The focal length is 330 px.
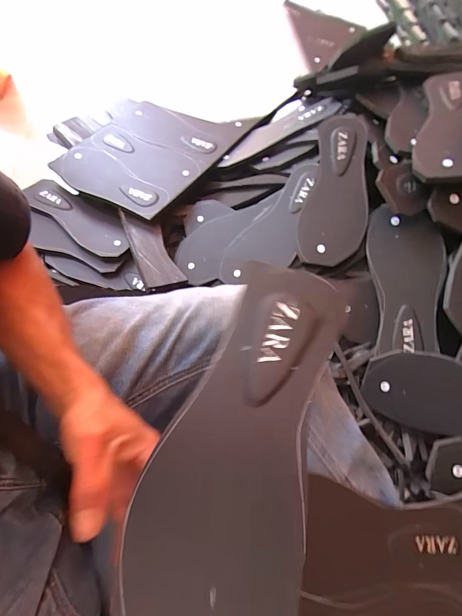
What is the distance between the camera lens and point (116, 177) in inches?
24.83

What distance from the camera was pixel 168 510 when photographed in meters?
0.231

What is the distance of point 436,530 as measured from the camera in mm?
342

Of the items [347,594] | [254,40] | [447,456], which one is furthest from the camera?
[254,40]

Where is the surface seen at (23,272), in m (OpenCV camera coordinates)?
(-0.200, -0.034, 0.320)

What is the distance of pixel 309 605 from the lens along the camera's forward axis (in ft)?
0.985

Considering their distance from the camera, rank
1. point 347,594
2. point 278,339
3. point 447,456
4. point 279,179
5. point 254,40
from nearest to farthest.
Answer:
point 278,339 < point 347,594 < point 447,456 < point 279,179 < point 254,40

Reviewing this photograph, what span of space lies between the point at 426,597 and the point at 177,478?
29.1 centimetres

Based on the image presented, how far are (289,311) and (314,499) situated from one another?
21.9cm

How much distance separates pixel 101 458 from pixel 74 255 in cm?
44.4

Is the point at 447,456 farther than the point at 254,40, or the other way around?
the point at 254,40

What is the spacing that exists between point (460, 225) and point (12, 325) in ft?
1.778

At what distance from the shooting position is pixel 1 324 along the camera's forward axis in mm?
300

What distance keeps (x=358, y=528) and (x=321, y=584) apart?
6.1 centimetres

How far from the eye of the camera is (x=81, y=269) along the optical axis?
577 millimetres

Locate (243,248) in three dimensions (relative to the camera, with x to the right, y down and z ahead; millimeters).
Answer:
(21, -100, 555)

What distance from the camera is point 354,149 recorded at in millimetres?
513

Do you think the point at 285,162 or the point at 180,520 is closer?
the point at 180,520

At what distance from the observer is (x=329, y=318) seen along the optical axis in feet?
0.751

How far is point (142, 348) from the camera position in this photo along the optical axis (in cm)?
35.6

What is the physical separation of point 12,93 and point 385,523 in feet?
3.906

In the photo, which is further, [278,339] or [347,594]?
[347,594]

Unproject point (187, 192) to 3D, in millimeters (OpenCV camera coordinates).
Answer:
(-79, -211, 606)
